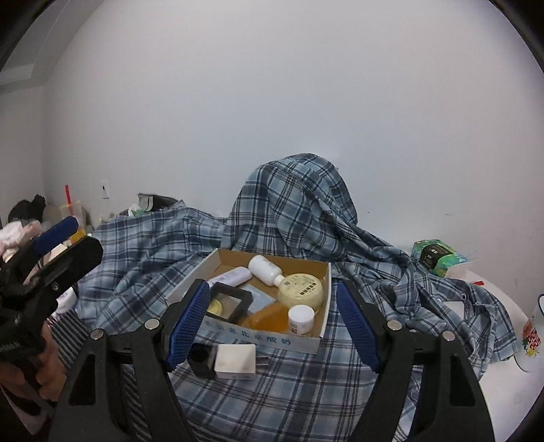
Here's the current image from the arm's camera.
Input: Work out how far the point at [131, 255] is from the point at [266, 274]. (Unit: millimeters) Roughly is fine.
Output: 316
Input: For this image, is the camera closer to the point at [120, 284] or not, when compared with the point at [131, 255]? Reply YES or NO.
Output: YES
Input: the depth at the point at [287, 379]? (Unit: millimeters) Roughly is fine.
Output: 204
